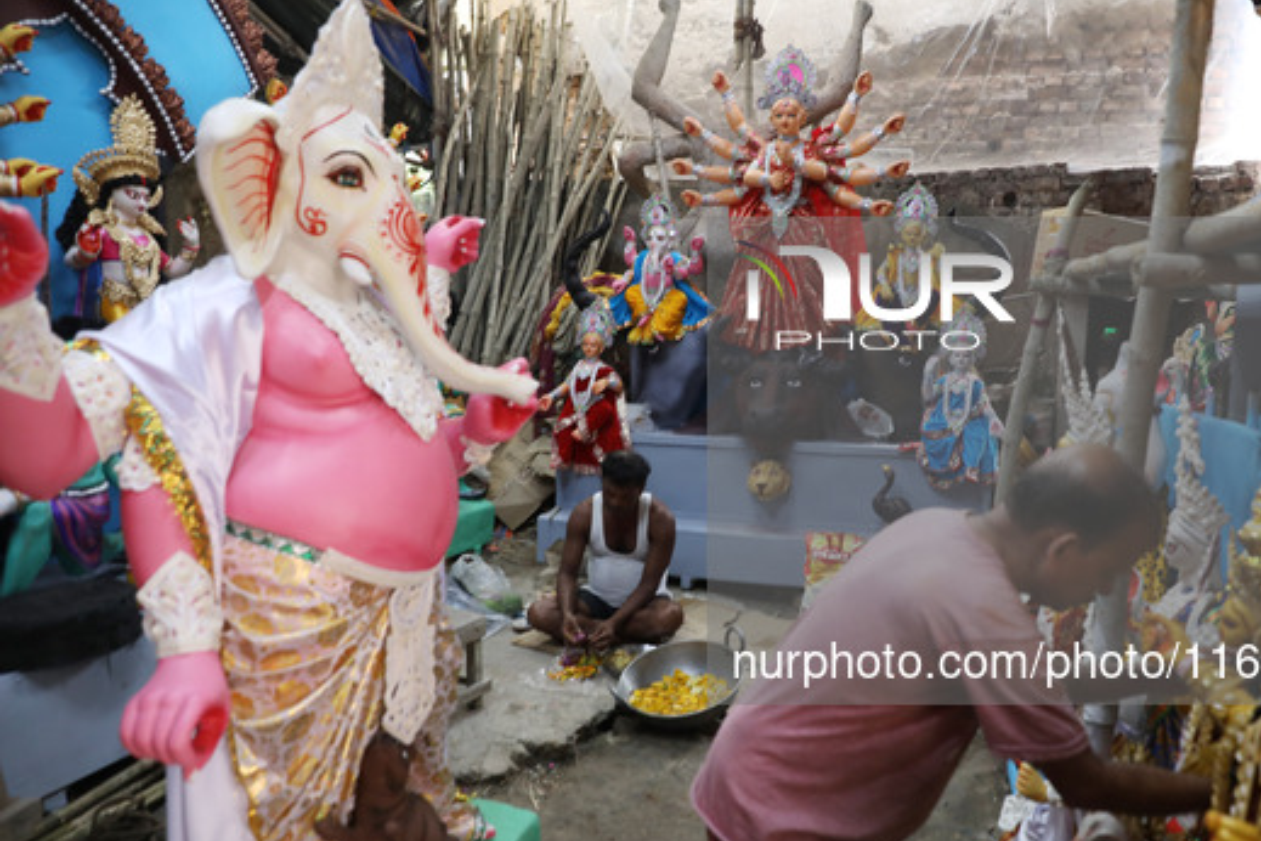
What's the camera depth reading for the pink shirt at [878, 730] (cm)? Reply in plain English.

Looks like 194 cm.

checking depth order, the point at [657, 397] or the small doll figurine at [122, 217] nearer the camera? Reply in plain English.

Pretty sure it's the small doll figurine at [122, 217].

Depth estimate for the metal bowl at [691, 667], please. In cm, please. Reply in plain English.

The depth is 391 cm.

